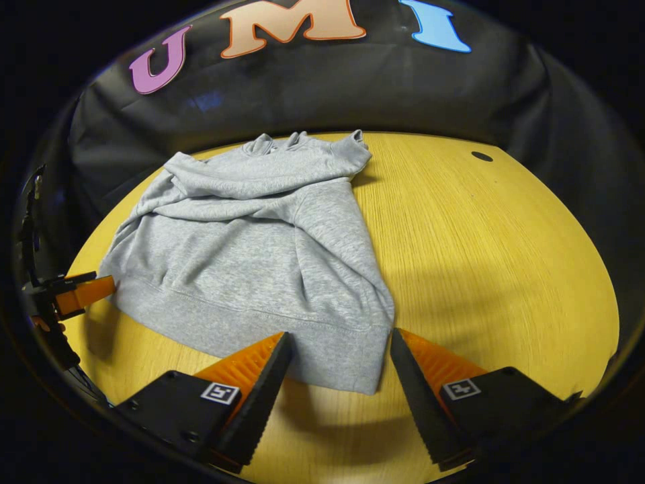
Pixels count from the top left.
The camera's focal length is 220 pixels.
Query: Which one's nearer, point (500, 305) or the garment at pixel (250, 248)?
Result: The nearer one is point (500, 305).
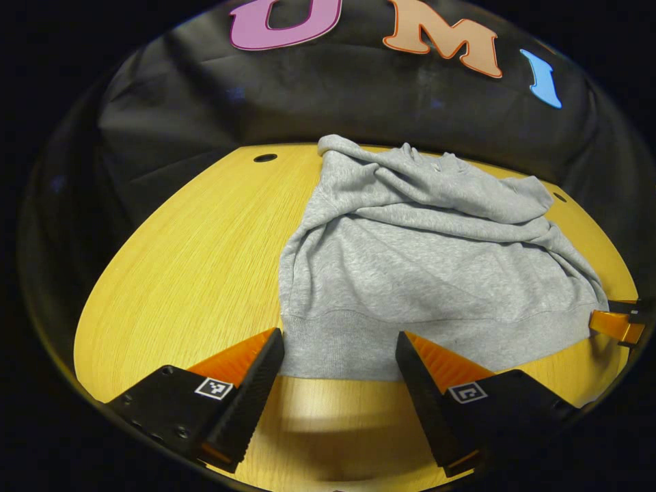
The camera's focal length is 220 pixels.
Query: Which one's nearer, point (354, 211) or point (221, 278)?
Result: The nearer one is point (221, 278).
